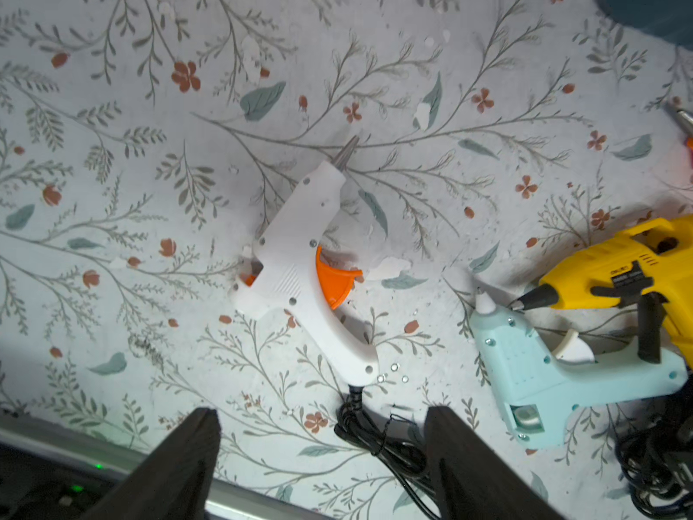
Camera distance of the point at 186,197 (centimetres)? 18.8 cm.
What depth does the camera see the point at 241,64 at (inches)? About 7.1 in from the camera.
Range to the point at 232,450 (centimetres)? It's roughly 21.0 cm from the lens.
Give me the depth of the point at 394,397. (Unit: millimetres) 216 mm.
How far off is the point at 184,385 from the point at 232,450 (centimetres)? They're about 5.8 cm apart.
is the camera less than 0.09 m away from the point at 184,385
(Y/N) N
